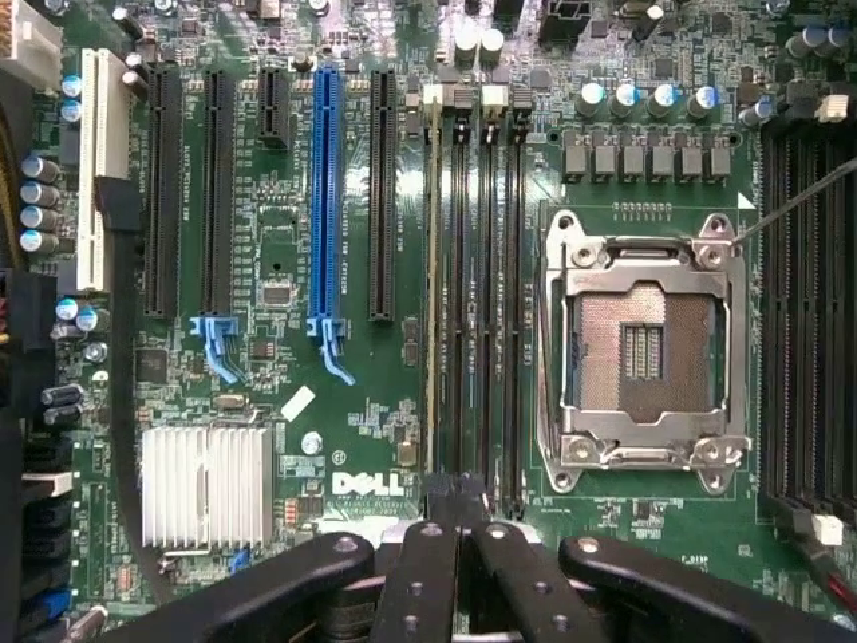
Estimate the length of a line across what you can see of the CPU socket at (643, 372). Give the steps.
Actual span ≈ 8.3 cm
Endpoints: (643, 467), (645, 237)
Span in the image = √((645 − 643)² + (467 − 237)²) = 230 px
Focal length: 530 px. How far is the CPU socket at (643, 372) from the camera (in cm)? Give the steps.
Distance = focal length × actual span / span in the image = 530 × 8.3 / 230 = 19.1 cm
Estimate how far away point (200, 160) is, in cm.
19.7
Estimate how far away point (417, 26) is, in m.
0.197
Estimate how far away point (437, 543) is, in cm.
10.3
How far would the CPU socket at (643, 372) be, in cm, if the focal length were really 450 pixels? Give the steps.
Distance = focal length × actual span / span in the image = 450 × 8.3 / 230 = 16.2 cm
